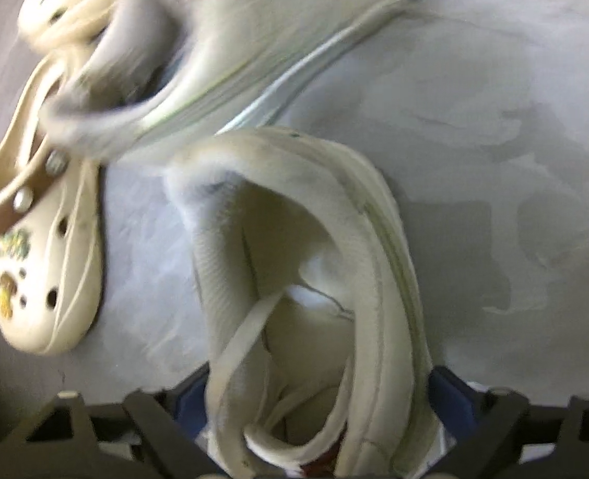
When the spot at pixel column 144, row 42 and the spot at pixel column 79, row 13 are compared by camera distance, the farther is the spot at pixel column 79, row 13.
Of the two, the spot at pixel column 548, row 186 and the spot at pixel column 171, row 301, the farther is the spot at pixel column 171, row 301.
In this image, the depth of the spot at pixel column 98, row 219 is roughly 29.8 cm.
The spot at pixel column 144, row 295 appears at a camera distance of 30.4 cm.
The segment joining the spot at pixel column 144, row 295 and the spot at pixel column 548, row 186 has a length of 30.4 cm.
